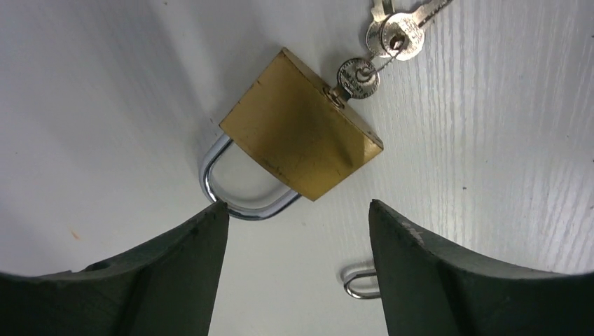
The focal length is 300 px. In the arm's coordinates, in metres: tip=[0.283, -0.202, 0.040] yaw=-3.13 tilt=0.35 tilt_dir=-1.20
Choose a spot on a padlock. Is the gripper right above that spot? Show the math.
Padlock: at (295, 126)
Going straight down, the gripper lands at: (301, 190)
Offset right in the picture ≈ -0.003 m
Offset up in the picture ≈ 0.038 m
Picture right, in the arm's axes = (cos(yaw), sin(yaw)) = (cos(-3.13), sin(-3.13)) = (-1.000, -0.012)
Picture up, in the arm's axes = (-sin(yaw), cos(yaw)) = (0.012, -1.000)
Move = offset right × picture right + offset up × picture up = -0.003 × (-1.000, -0.012) + 0.038 × (0.012, -1.000) = (0.003, -0.038) m
New position = tip + move = (0.283, -0.202) + (0.003, -0.038) = (0.286, -0.240) m
Length of the move = √(0.003² + (-0.038)²) = 0.038 m
Lined up (within 0.02 m)? 0.038 ≥ 0.02, so no
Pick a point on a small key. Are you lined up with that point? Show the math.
Small key: at (405, 26)
Going straight down, the gripper lands at: (301, 190)
Offset right in the picture ≈ 0.043 m
Offset up in the picture ≈ 0.079 m
Picture right, in the arm's axes = (cos(yaw), sin(yaw)) = (cos(-3.13), sin(-3.13)) = (-1.000, -0.012)
Picture up, in the arm's axes = (-sin(yaw), cos(yaw)) = (0.012, -1.000)
Move = offset right × picture right + offset up × picture up = 0.043 × (-1.000, -0.012) + 0.079 × (0.012, -1.000) = (-0.042, -0.080) m
New position = tip + move = (0.283, -0.202) + (-0.042, -0.080) = (0.241, -0.282) m
Length of the move = √((-0.042)² + (-0.080)²) = 0.090 m
Lined up (within 0.02 m)? 0.090 ≥ 0.02, so no
